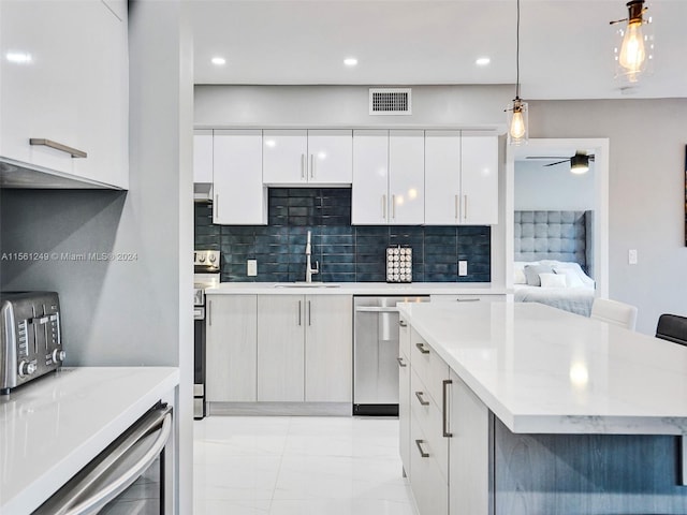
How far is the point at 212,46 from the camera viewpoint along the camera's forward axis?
3293 millimetres

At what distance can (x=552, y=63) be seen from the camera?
140 inches

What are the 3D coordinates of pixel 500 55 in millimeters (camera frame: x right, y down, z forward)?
(1073, -1381, 3430)

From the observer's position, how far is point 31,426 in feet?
3.45

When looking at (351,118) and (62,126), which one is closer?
(62,126)

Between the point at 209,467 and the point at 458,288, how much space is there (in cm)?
226

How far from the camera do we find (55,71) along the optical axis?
121 centimetres

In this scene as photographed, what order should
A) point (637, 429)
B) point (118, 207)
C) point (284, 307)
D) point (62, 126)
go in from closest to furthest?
point (637, 429) < point (62, 126) < point (118, 207) < point (284, 307)

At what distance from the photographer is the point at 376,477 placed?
9.09ft

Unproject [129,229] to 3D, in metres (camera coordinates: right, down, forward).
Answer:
(-0.69, -0.09, 1.62)

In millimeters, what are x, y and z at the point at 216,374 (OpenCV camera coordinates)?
(-973, 899, 3846)

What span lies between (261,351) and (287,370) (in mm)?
246

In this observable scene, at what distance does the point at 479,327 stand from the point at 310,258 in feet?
8.10

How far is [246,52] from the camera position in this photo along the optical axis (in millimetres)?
3383

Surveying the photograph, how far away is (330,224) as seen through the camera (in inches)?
173

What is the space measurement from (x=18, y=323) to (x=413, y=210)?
3.18 m

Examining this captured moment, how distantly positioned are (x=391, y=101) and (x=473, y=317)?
223cm

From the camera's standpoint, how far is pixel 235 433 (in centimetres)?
348

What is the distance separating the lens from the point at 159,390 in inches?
55.4

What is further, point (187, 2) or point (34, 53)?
point (187, 2)

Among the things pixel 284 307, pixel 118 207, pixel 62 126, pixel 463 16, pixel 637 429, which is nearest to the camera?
pixel 637 429

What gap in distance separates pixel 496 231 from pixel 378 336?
1.39 meters

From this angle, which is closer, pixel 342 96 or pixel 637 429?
pixel 637 429
